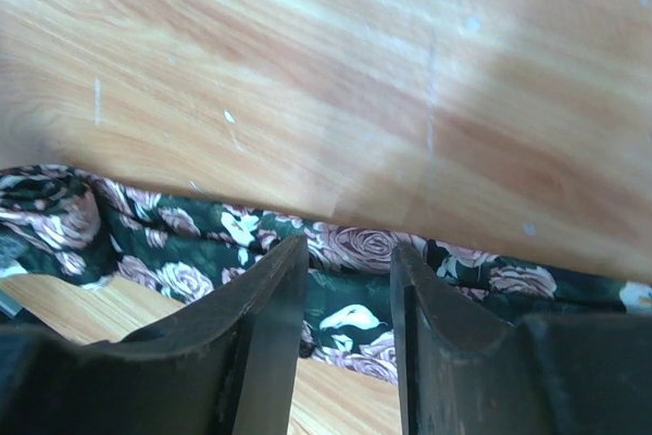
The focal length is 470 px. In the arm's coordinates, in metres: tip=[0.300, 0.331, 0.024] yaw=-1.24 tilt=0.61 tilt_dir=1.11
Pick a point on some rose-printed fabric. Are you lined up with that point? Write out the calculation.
Rose-printed fabric: pixel (103, 228)
Going straight down, the gripper lands at: (356, 238)
Offset right in the image ≈ -0.126 m
Offset up in the image ≈ -0.024 m, after correcting for the viewing angle (in raw pixels, the point is above the landing spot)
Image right, in the arm's axes = (cos(yaw), sin(yaw)) = (cos(-1.24), sin(-1.24)) = (0.325, -0.946)
Image up, in the arm's axes = (-sin(yaw), cos(yaw)) = (0.946, 0.325)
Move = offset right × image right + offset up × image up = -0.126 × (0.325, -0.946) + (-0.024) × (0.946, 0.325) = (-0.064, 0.111) m
Target = tip + move = (0.300, 0.331) + (-0.064, 0.111) = (0.236, 0.442) m
Length of the move = √((-0.064)² + 0.111²) = 0.128 m
Lined up (within 0.02 m)? 0.128 ≥ 0.02, so no
